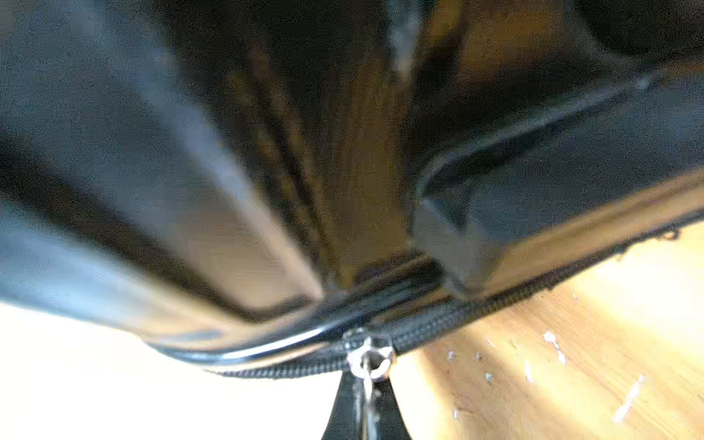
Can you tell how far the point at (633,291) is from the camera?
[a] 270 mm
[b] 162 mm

[b] 162 mm

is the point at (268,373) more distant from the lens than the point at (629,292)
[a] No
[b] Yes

[a] No

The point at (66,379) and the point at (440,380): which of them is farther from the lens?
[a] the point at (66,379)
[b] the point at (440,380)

[a] the point at (66,379)

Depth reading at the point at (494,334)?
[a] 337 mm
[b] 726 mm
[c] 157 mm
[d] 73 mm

[c] 157 mm

